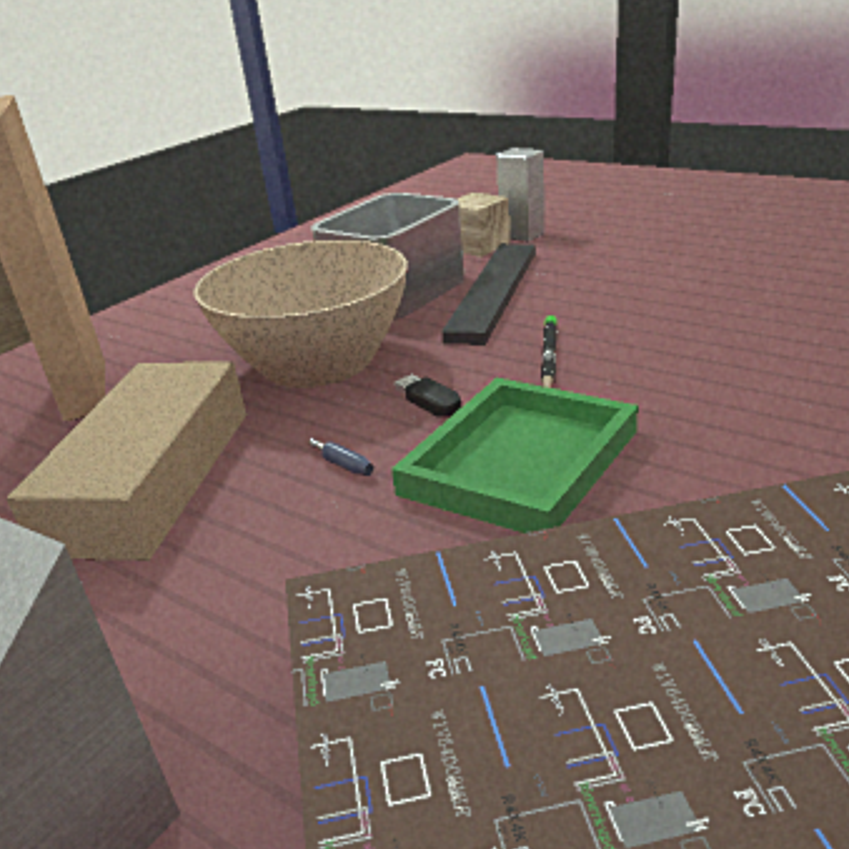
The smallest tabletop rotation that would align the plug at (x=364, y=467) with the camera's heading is 42°.
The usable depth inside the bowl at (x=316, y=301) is 2 inches.
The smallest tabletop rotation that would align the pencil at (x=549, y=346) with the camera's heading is 11°.
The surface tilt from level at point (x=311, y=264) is 70°.
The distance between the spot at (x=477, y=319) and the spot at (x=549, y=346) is 2 inches.
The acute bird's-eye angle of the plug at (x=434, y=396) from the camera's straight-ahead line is 34°.
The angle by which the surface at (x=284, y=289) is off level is 63°.
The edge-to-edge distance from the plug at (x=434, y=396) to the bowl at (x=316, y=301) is 1 inch.
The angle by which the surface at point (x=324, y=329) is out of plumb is 19°.
